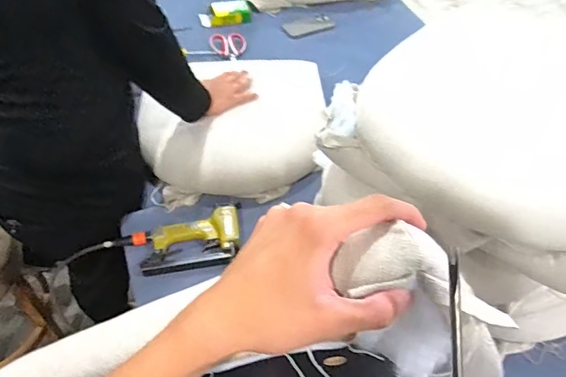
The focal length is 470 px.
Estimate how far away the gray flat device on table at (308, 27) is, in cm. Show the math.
Edges: (284, 33), (332, 20)
True size ≈ 15.5 cm
Size in the image = √((332 − 284)² + (33 − 20)²) = 50 px
Distance = focal length × true size ÷ size in the image = 470 × 15.5 ÷ 50 = 145.7 cm
